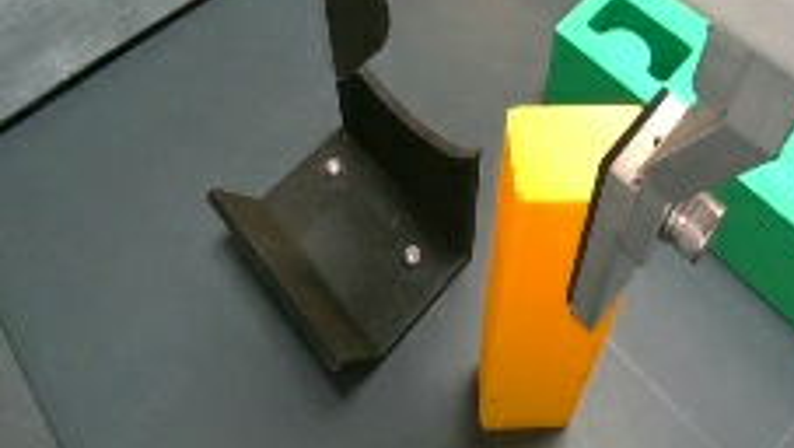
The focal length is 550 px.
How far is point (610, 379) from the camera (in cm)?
31.2
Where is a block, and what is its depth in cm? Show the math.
Position in the image: (536, 362)
Edges: (539, 424), (572, 107)
Apparent span = √((572 - 539)² + (424 - 107)²) = 319 px
True span ≈ 14.4 cm
Distance from the camera = focal length · true span / apparent span = 550 · 14.4 / 319 = 24.8 cm
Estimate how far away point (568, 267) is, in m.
0.200
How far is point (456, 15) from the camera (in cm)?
44.7
